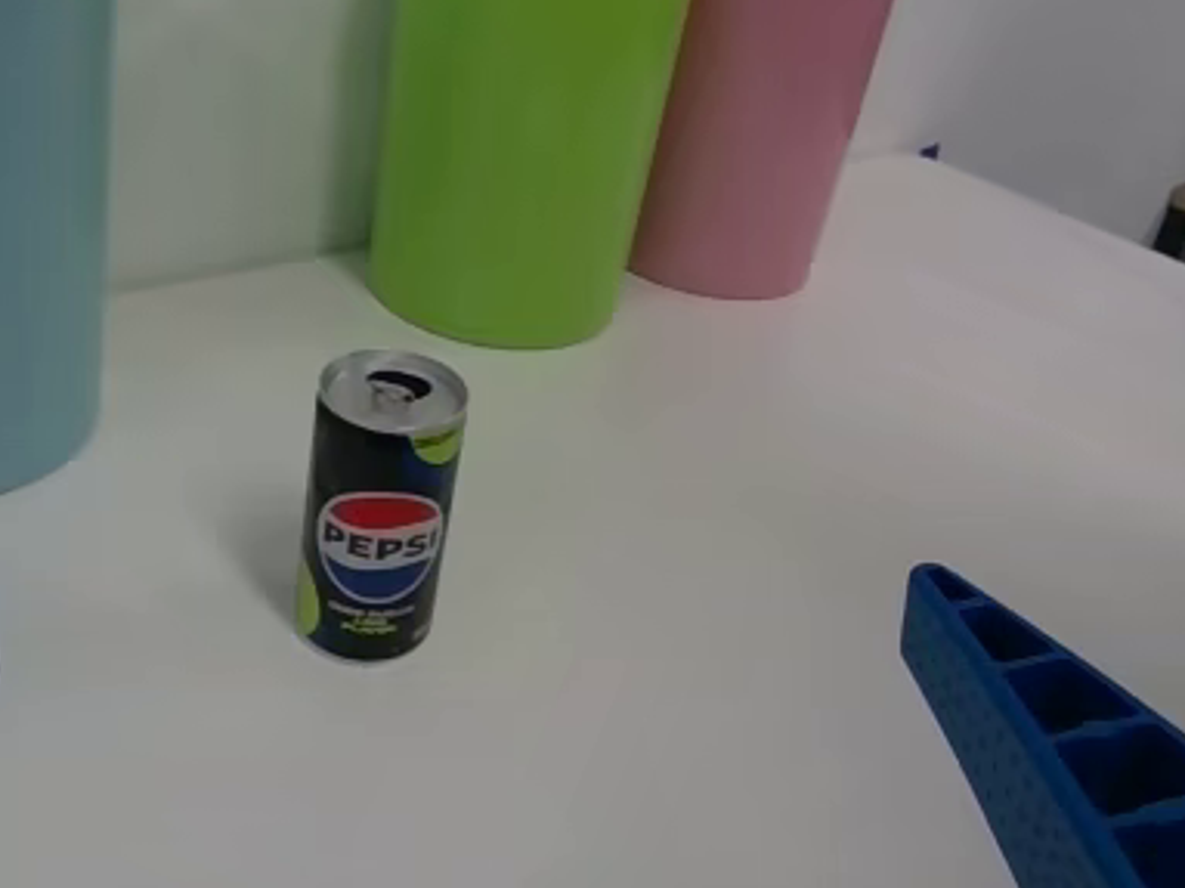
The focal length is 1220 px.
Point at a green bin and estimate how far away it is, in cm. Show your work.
Location: (527, 81)
Edges: (389, 101), (655, 139)
Size in pixels = √((655 - 389)² + (139 - 101)²) = 269 px
Actual size ≈ 14.3 cm
Distance from the camera = focal length × actual size / size in pixels = 1220 × 14.3 / 269 = 64.9 cm
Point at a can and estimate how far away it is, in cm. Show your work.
Location: (385, 459)
Edges: (364, 661), (396, 353)
Size in pixels = √((396 - 364)² + (661 - 353)²) = 310 px
Actual size ≈ 11.2 cm
Distance from the camera = focal length × actual size / size in pixels = 1220 × 11.2 / 310 = 44.1 cm
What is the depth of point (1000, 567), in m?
0.54
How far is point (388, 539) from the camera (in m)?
0.42
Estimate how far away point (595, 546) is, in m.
0.52
